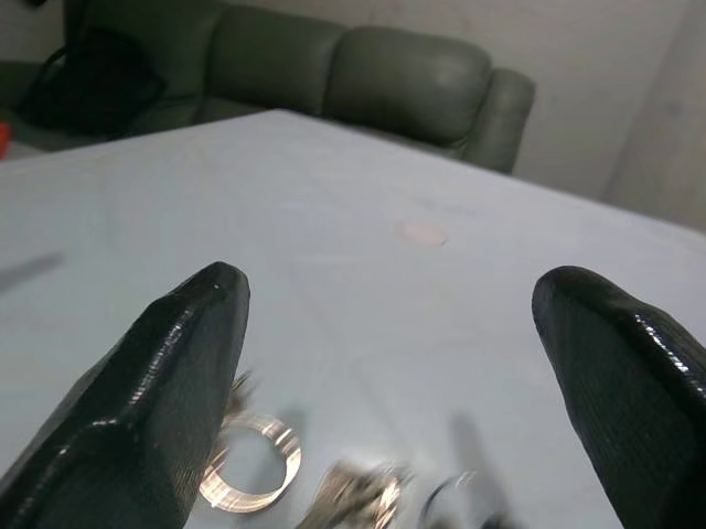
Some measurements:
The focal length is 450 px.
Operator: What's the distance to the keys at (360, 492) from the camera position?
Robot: About 7.1 in
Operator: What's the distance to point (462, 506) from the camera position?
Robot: About 7.2 in
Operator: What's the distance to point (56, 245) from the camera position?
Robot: About 11.7 in
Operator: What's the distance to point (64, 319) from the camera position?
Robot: About 9.3 in
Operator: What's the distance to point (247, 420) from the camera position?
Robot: About 7.9 in
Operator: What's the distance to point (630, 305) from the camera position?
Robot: About 2.9 in
